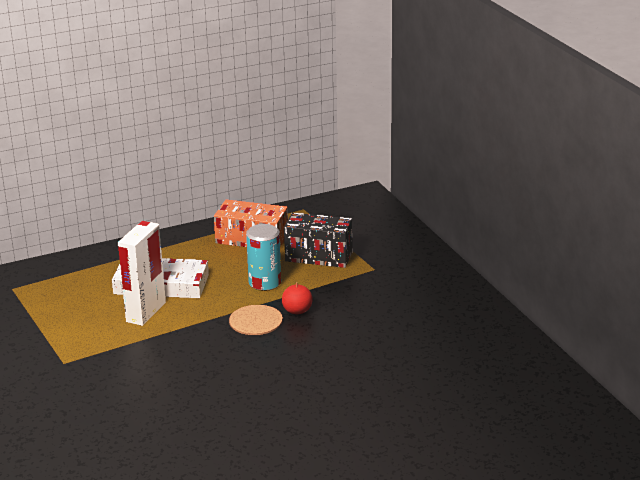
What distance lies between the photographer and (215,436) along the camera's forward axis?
2335 millimetres

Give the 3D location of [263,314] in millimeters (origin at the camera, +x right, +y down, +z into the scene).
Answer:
(-110, 145, 2663)

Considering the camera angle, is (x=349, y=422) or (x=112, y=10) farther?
(x=112, y=10)

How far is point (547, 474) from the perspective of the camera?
7.319 ft

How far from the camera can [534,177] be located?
2586 millimetres

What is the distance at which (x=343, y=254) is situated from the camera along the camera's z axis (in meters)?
2.806

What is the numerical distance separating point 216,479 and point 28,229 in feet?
3.619

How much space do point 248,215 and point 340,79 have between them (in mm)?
2905

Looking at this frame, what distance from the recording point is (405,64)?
2.992 meters

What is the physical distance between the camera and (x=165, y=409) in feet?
7.892

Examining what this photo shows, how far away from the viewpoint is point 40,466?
2273mm

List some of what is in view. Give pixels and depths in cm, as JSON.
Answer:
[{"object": "box", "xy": [244, 217], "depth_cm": 287.6}]

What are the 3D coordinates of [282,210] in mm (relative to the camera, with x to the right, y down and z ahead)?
(-80, -63, 2901)

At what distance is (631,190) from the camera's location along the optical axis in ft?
7.544

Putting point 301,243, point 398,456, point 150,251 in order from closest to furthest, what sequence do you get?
point 398,456, point 150,251, point 301,243

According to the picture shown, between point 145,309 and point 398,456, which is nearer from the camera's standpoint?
point 398,456

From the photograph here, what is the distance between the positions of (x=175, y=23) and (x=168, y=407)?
101.0 cm

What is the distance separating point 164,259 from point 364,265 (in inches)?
16.19
